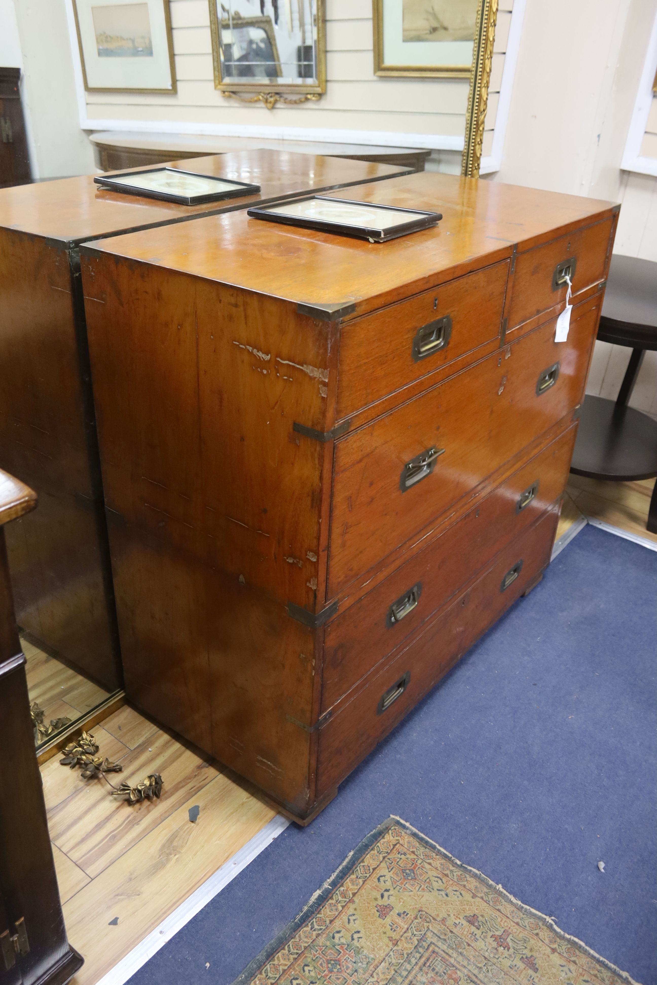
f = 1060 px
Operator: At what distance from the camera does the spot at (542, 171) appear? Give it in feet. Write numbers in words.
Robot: eleven feet
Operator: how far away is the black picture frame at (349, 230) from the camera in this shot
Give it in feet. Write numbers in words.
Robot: seven feet
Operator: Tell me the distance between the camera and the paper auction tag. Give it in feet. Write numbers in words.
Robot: eight feet
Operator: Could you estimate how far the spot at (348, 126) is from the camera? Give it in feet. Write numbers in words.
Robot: nine feet
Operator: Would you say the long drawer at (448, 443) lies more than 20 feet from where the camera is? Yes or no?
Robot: no
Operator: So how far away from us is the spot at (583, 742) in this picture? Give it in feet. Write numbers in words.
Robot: nine feet
